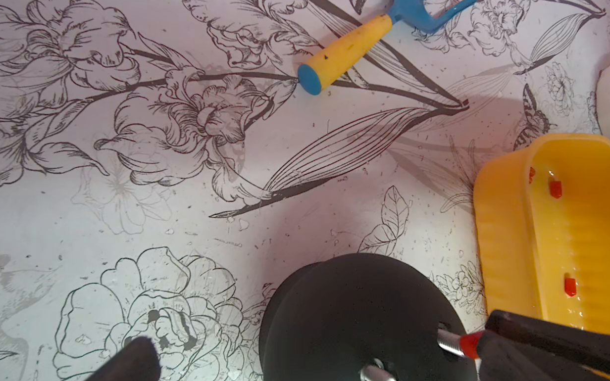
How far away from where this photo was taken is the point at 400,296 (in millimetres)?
163

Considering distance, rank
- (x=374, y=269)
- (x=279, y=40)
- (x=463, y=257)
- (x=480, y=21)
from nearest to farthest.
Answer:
(x=374, y=269), (x=279, y=40), (x=463, y=257), (x=480, y=21)

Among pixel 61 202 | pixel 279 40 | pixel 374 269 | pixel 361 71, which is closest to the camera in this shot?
pixel 374 269

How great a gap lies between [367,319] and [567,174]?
0.339 m

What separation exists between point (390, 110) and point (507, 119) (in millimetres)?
157

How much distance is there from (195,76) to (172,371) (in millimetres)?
182

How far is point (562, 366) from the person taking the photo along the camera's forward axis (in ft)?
0.362

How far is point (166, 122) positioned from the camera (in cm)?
22.8

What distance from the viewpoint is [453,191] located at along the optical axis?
1.038 feet

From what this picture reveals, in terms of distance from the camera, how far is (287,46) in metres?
0.265

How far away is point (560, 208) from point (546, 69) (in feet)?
0.528

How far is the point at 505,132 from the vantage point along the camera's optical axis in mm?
351

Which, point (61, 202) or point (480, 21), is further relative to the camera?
point (480, 21)

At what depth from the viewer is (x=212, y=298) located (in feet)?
0.753

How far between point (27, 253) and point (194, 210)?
0.090 meters

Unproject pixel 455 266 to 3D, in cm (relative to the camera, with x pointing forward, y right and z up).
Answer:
(30.9, 14.1, -6.6)

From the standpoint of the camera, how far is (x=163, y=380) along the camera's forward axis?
216 millimetres

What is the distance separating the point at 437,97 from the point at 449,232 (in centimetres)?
12.4

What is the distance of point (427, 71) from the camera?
31.8 centimetres

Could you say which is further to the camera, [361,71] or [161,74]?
[361,71]

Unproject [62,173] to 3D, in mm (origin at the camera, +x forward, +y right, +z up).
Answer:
(205, -143, 10)

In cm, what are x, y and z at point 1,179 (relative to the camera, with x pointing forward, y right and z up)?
(19.4, -16.9, 0.6)
